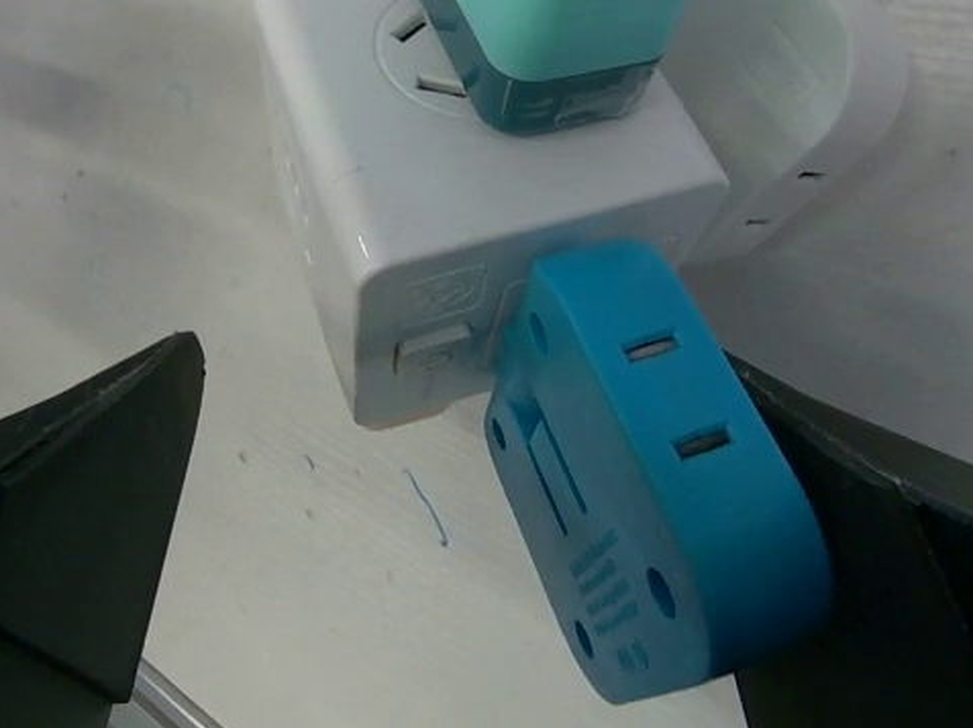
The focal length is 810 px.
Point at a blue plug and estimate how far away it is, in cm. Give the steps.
Pixel: (651, 488)
Edge pixels: (557, 258), (729, 672)
Size in the image = sqrt((729 - 557)**2 + (672 - 258)**2) = 448 px
Physical size ~ 5.1 cm
Depth = focal length * physical size / size in the image = 810 * 5.1 / 448 = 9.2 cm
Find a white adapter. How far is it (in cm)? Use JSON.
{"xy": [425, 213], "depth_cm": 10.3}
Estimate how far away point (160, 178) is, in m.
0.272
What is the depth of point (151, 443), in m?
0.124
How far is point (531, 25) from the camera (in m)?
0.093
